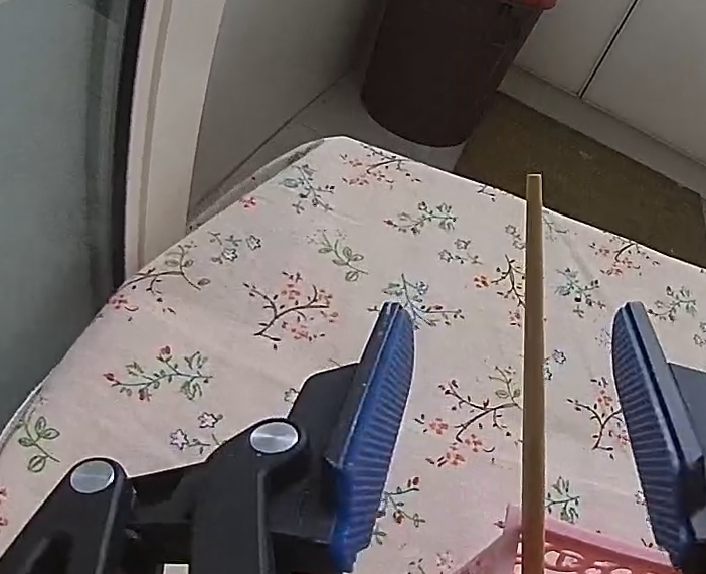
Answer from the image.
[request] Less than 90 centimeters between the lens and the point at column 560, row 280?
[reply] yes
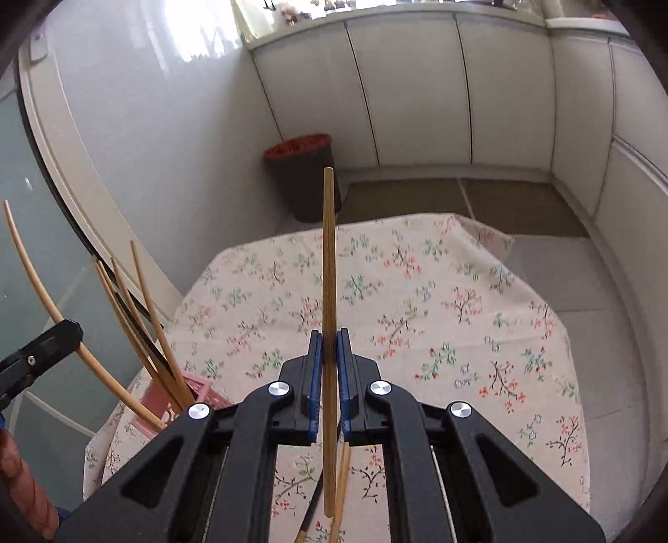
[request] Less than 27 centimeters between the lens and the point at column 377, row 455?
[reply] yes
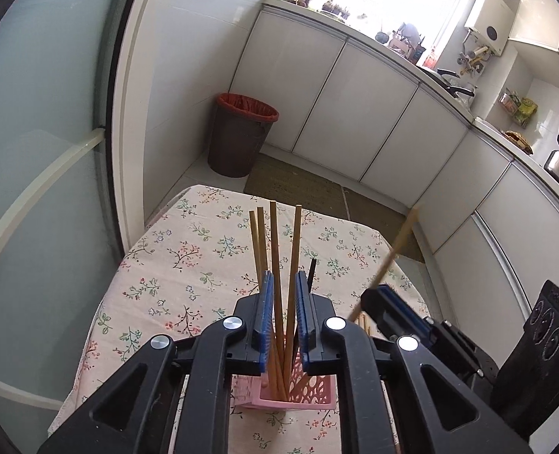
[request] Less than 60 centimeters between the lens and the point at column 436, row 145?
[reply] no
